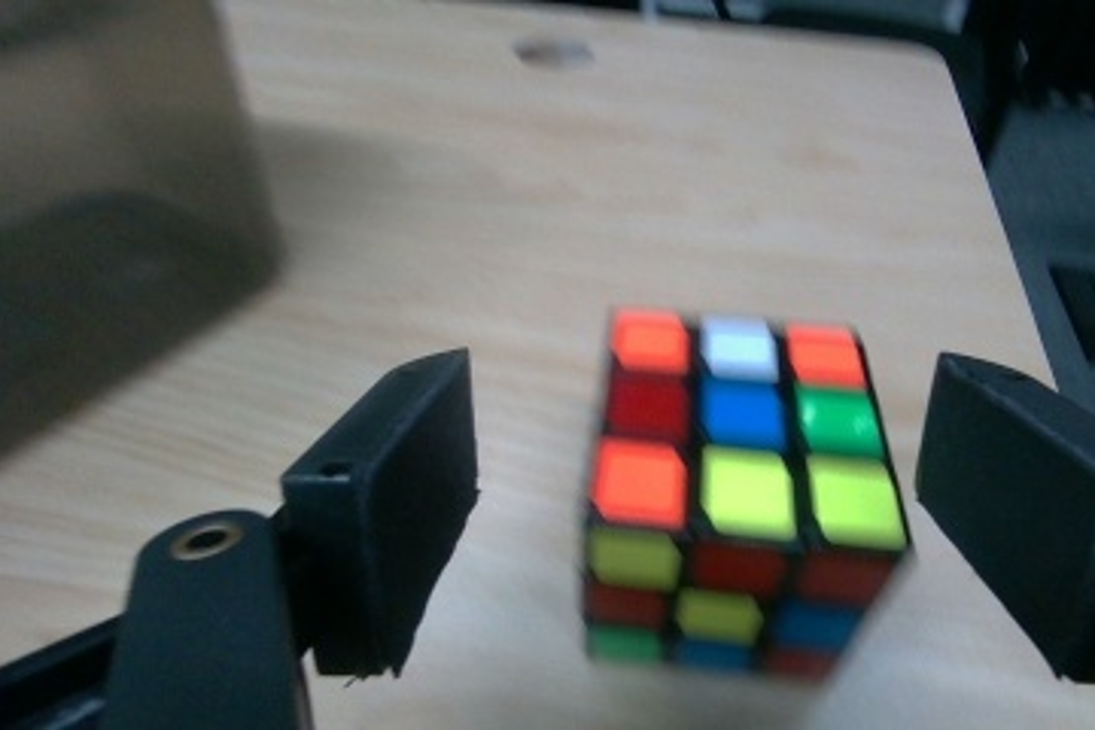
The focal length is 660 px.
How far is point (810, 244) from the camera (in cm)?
27.1
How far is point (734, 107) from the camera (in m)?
0.366
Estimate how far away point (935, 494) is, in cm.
10.2
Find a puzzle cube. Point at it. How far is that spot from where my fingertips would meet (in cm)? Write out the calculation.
Where the fingertips would meet: at (684, 403), depth ≈ 11.2 cm
Puzzle cube: at (746, 533), depth ≈ 10.8 cm
Forward = object depth − fingertip depth = 10.8 − 11.2 = -0.4 cm
Right of the fingertips ≈ 1.0 cm
Down from the fingertips ≈ 2.1 cm
Total distance = √(forward² + right² + down²) = √((-0.4)² + 1.0² + 2.1²) = 2.4 cm
